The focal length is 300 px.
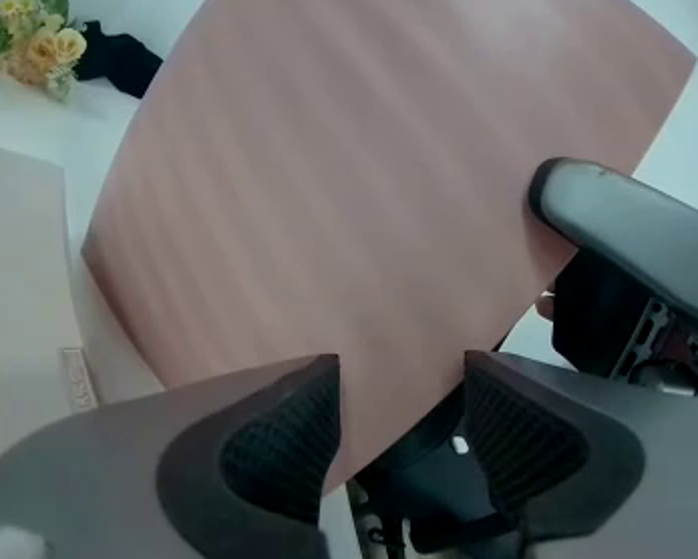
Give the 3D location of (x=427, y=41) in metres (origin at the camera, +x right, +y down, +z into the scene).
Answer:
(0.028, -0.094, 0.093)

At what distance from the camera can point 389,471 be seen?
661mm

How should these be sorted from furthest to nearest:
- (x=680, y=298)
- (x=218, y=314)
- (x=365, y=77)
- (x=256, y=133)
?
(x=218, y=314)
(x=256, y=133)
(x=365, y=77)
(x=680, y=298)

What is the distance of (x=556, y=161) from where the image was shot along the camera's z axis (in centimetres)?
7.9

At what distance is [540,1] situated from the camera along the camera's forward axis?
0.072 meters

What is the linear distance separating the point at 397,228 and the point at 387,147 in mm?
32

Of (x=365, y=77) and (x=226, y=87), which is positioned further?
(x=226, y=87)

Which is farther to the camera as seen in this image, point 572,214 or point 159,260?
point 159,260

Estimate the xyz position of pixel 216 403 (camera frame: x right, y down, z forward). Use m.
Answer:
(-0.032, 0.030, 0.073)

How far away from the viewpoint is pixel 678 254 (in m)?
0.059

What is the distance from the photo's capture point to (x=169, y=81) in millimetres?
144

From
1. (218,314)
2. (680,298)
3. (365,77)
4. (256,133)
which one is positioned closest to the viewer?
(680,298)

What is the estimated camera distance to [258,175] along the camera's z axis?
0.433 ft

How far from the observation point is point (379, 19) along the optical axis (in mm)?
98

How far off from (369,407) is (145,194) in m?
0.166

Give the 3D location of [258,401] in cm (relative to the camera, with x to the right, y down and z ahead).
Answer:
(-2.3, 3.1, 7.8)

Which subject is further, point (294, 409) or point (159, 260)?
point (159, 260)

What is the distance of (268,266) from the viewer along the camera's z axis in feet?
0.454

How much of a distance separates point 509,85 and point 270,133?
104 mm

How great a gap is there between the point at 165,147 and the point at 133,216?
48 mm

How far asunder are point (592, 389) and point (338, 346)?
0.337 feet

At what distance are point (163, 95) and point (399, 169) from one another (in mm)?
148

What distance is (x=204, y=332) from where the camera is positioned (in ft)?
0.558
